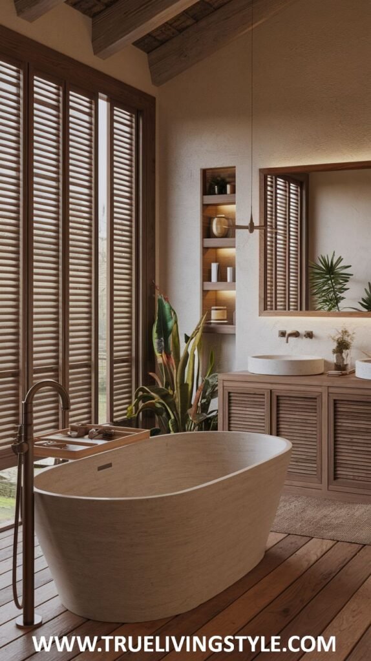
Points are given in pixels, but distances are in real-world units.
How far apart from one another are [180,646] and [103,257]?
3.17m

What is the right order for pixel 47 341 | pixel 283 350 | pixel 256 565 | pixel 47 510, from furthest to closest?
pixel 283 350 > pixel 47 341 > pixel 256 565 > pixel 47 510

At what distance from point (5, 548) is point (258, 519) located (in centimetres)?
137

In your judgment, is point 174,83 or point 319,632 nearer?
point 319,632

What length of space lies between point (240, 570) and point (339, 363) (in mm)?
1965

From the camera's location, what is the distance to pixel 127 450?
369 cm

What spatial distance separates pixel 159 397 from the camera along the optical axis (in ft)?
17.4

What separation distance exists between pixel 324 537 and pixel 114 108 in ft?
10.9

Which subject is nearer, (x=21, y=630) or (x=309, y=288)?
(x=21, y=630)

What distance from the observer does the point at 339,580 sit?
3396 millimetres

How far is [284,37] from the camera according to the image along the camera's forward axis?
5.33 m

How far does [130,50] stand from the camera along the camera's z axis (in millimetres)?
5414

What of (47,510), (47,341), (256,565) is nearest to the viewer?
(47,510)

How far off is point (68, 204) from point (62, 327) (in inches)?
31.9

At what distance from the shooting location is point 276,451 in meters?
3.91

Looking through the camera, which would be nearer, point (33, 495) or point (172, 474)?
point (33, 495)

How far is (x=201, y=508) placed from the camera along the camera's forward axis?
116 inches

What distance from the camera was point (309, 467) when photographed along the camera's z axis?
15.6 feet

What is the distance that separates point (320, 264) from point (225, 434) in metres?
1.66

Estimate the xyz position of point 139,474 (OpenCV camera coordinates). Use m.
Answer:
(-0.24, 0.76, 3.81)

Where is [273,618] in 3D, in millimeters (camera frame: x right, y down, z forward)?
(363, 1195, 2988)

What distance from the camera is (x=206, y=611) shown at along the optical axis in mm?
3049

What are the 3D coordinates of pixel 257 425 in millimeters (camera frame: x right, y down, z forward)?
(495, 655, 4961)
